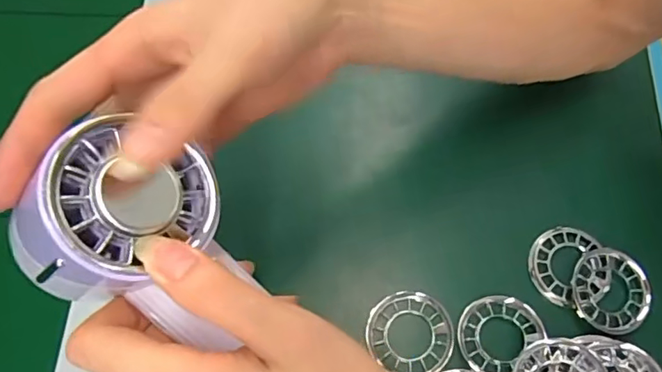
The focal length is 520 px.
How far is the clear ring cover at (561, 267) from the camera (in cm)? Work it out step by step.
Endpoints: (583, 231), (548, 302)
Real size ≈ 5.6 cm
Size in the image = √((583 - 548)² + (302 - 231)²) = 79 px
Distance = focal length × real size / size in the image = 520 × 5.6 / 79 = 36.9 cm
